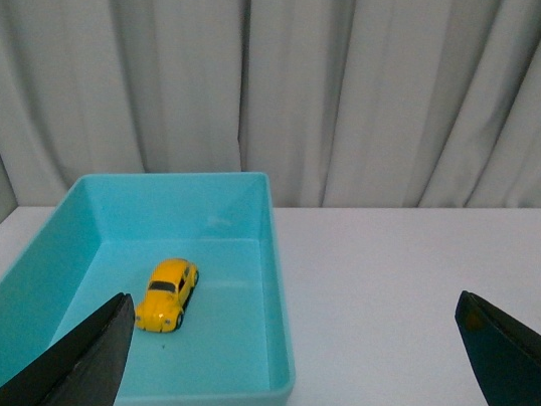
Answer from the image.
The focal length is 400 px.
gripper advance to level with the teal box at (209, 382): 162 mm
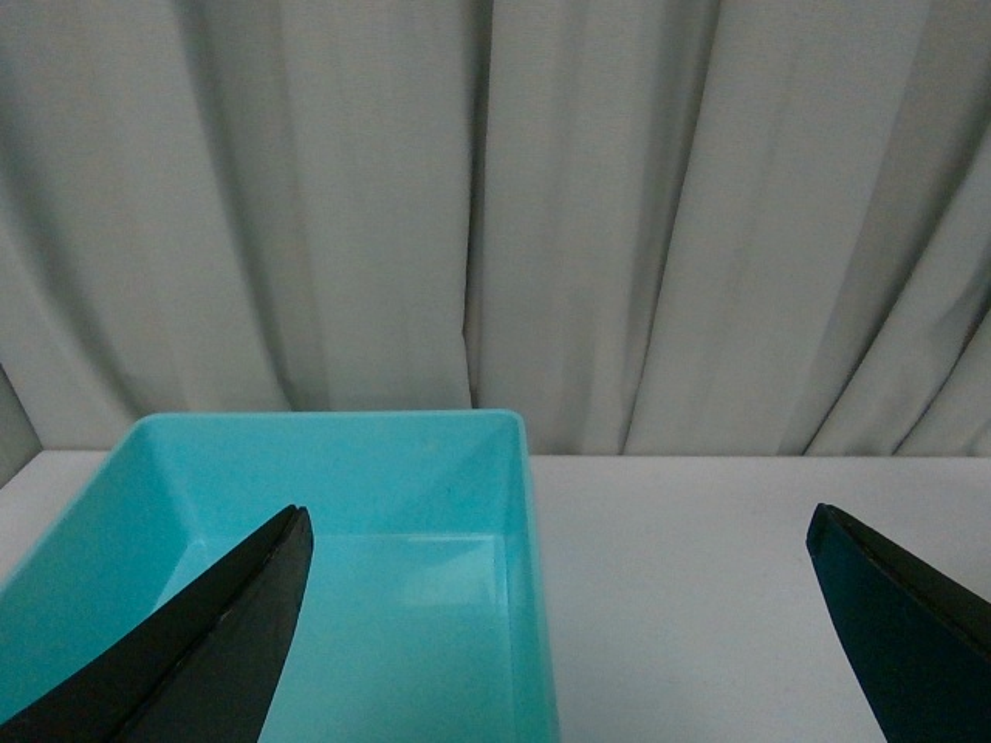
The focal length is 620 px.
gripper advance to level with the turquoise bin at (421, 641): 163 mm
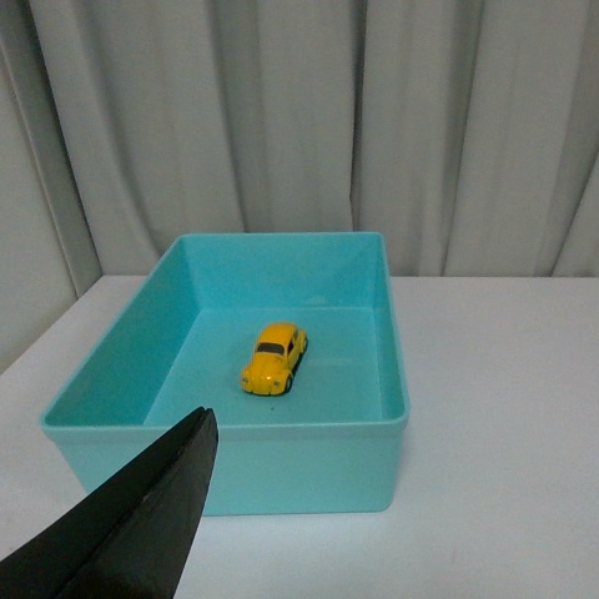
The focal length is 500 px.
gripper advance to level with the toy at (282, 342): 325 mm
